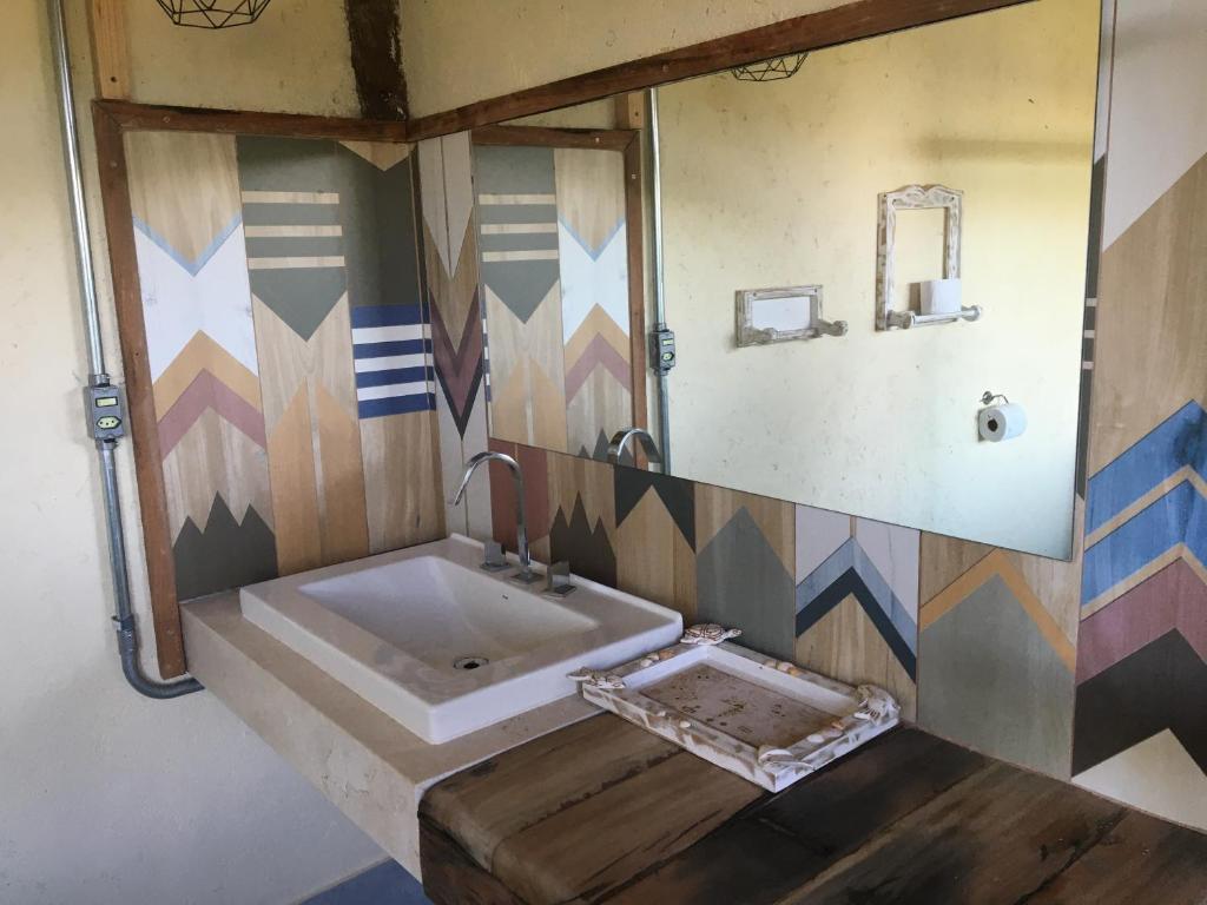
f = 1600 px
depth reading for the bathroom sink located at (453, 633): 2.33 metres
the shell-decorated tray located at (743, 707) overall length: 0.39 metres
the shell-decorated tray located at (743, 707) camera depth: 1.92 metres
the bathroom sink located at (453, 633) maximum length: 0.58 metres
